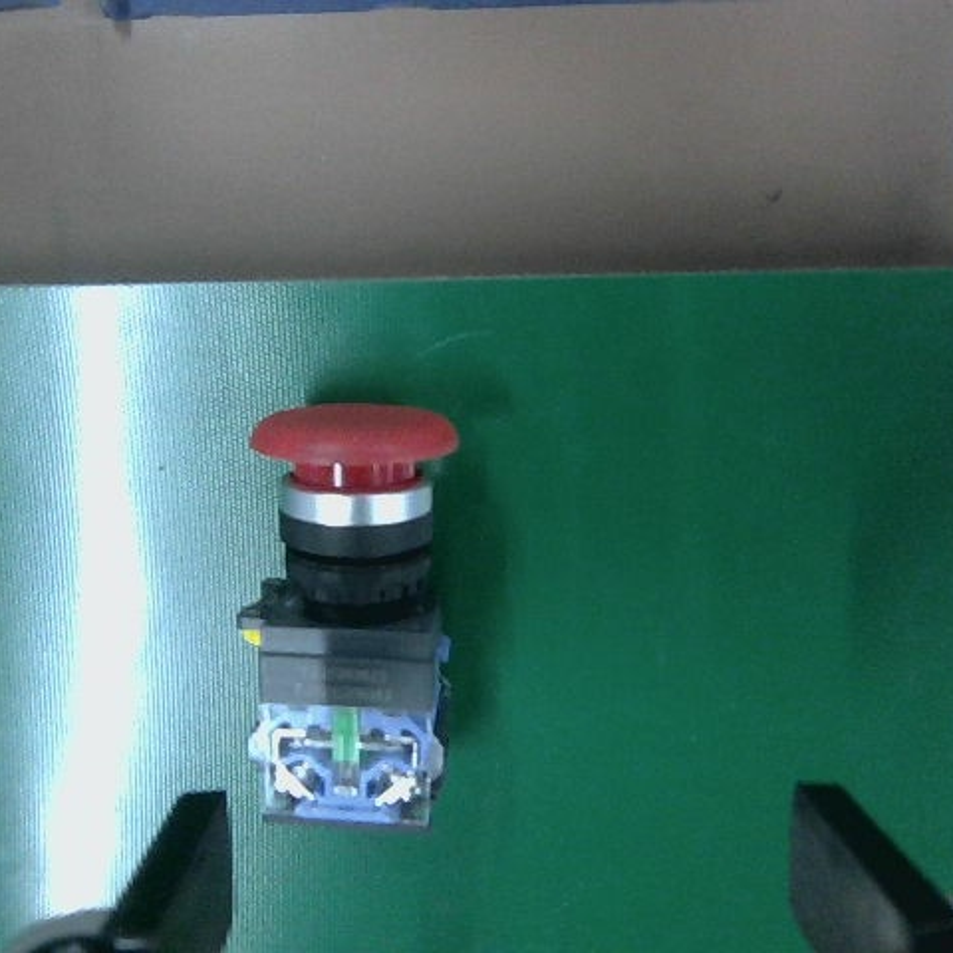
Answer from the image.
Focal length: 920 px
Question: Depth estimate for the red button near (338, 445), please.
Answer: 0.173 m

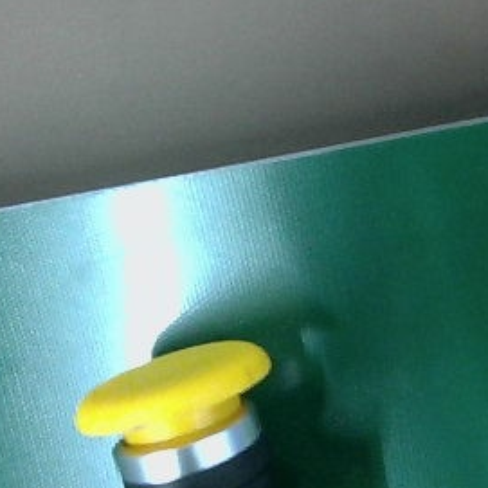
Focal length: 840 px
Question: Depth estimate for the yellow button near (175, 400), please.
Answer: 0.160 m

